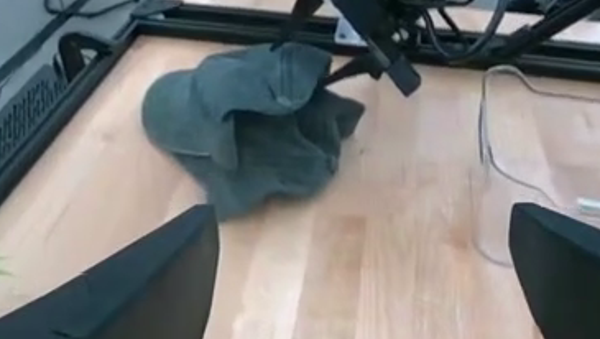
The depth of pixel 574,86 is 68.1 centimeters.
Of the two, pixel 32,288 and pixel 382,148, the farther is pixel 382,148.
Going straight from pixel 574,86 to pixel 543,232 covers 67.9 centimeters.
Between pixel 35,165 and pixel 543,232, the lens is nearest to pixel 543,232.
